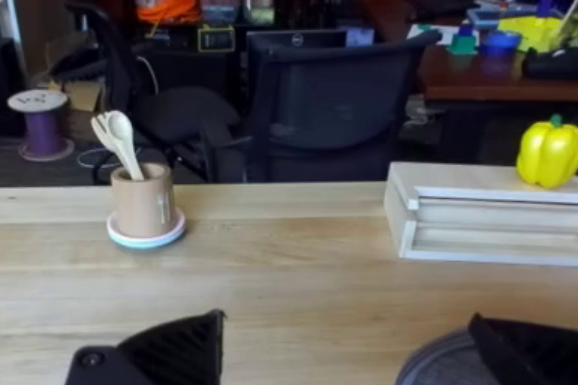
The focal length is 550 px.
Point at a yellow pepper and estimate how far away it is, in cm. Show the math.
Pixel: (551, 150)
Opposite edges: (521, 137), (577, 168)
Apparent span = sqrt((577 - 521)^2 + (168 - 137)^2) = 64 px
True span ≈ 5.8 cm
Depth = focal length * true span / apparent span = 550 * 5.8 / 64 = 49.8 cm
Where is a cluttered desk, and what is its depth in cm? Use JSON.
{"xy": [533, 68], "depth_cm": 132.8}
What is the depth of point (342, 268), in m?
0.484
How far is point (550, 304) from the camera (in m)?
0.444
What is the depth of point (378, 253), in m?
0.501
